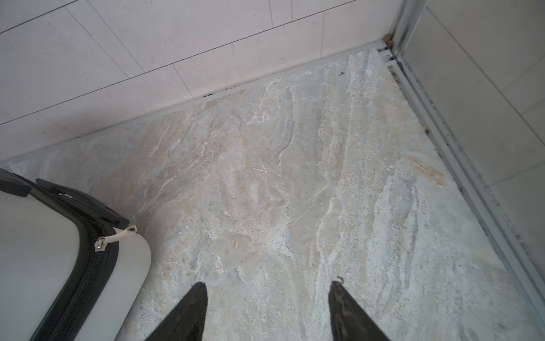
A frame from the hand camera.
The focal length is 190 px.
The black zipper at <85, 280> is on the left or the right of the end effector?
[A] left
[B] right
[A]
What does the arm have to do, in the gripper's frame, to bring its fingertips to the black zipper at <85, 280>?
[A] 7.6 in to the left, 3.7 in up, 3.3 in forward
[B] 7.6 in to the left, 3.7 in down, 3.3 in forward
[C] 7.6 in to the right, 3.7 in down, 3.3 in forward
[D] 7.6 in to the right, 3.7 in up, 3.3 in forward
[B]
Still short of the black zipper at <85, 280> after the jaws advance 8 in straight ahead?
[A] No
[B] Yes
[A]
